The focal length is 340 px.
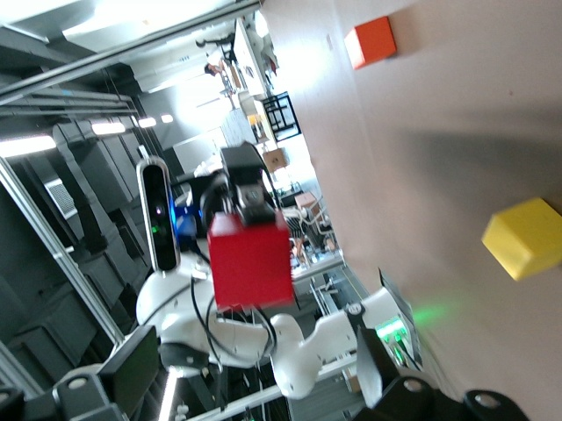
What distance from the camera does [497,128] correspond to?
1.110 ft

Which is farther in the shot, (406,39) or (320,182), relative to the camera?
(320,182)

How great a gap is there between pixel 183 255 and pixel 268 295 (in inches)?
6.15

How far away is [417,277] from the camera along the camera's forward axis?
28.16 inches

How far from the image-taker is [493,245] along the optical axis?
0.329m

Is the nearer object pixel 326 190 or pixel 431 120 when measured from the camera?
pixel 431 120

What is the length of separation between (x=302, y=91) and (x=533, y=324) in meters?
0.957

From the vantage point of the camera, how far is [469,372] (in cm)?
62.9

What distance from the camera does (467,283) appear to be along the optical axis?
512 millimetres

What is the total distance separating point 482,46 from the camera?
1.042 feet

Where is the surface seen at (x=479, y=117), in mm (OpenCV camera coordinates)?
(208, -101, 358)

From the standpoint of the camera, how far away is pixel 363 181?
83.8 centimetres

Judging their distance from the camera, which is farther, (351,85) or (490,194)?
(351,85)

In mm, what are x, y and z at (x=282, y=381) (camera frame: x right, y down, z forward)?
(-2, 422, 837)

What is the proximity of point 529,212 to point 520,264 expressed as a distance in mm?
49

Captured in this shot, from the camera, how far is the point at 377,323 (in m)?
0.904

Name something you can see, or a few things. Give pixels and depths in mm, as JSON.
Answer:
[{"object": "yellow cube", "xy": [524, 237], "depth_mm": 292}]

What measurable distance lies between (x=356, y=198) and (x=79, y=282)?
4.100 ft
